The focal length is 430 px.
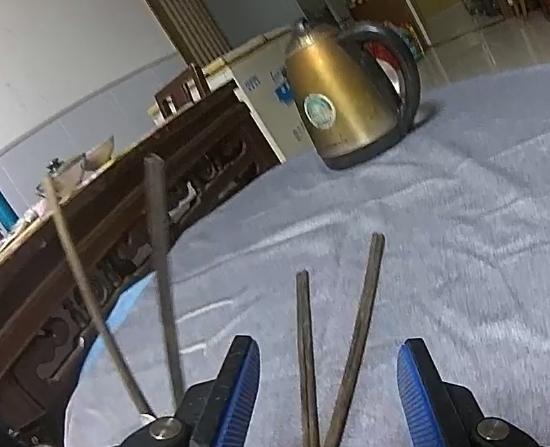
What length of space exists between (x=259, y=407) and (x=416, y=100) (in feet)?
1.548

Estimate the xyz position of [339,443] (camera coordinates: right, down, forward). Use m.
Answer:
(0.039, 0.141, 0.247)

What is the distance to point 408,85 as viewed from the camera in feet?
1.861

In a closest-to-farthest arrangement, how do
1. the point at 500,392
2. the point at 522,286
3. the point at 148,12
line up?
the point at 500,392
the point at 522,286
the point at 148,12

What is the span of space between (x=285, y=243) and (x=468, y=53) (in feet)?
11.051

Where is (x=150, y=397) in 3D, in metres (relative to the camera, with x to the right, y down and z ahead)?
(-0.136, 0.182, 0.418)

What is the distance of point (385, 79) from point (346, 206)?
215 millimetres

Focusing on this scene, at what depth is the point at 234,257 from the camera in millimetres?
596

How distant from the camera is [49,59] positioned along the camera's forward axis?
179.4cm

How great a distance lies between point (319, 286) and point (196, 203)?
1.883 ft

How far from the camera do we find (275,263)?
511mm

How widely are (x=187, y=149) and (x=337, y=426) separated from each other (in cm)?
79.2

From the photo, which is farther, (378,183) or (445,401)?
(378,183)

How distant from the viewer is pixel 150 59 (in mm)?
2408

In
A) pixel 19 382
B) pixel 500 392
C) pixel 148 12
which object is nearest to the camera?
pixel 500 392

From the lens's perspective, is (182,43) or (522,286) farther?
(182,43)

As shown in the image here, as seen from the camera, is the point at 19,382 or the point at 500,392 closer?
the point at 500,392

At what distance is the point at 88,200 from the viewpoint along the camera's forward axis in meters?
0.707

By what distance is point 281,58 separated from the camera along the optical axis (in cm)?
236.8

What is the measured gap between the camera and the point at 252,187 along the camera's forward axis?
0.843 metres

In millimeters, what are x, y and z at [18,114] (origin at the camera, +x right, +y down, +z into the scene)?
(-1144, -482, 1606)

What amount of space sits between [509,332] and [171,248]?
69.0cm

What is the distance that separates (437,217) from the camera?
1.293 feet
